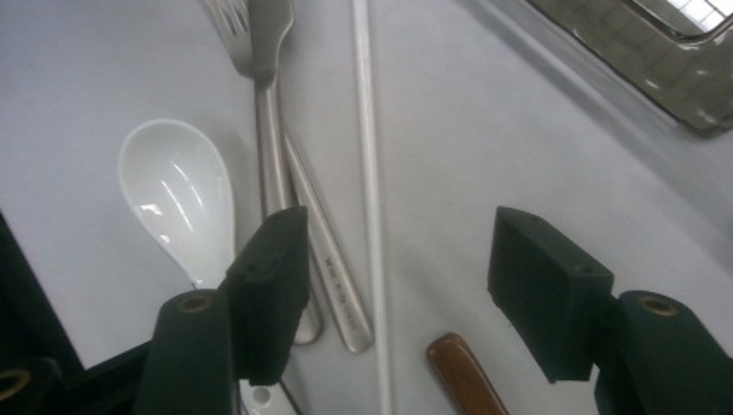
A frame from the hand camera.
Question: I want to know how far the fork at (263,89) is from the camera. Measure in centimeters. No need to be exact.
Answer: That's 16 centimetres.

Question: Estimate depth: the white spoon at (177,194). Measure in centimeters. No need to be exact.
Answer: Close to 15 centimetres.

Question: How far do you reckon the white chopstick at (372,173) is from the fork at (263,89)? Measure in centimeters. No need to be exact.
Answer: About 6 centimetres.

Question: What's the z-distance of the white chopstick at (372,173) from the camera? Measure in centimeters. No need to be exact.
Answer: 16 centimetres from the camera.

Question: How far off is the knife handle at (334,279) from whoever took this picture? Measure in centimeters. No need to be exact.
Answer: 15 centimetres or so.

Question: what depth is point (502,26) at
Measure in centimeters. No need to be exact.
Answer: Somewhere near 18 centimetres.

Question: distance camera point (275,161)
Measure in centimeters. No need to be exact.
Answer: Looks like 16 centimetres.

